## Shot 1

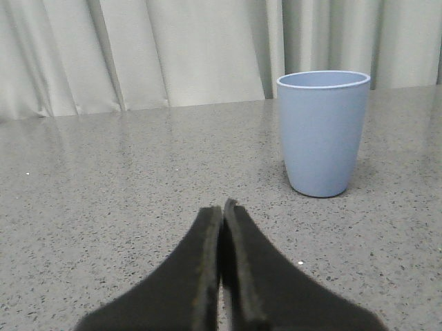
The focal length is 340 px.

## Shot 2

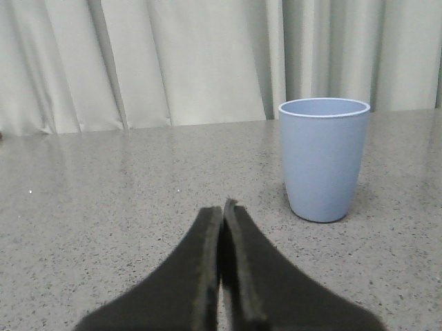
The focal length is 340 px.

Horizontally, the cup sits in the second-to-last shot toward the right.
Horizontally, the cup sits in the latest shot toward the right.
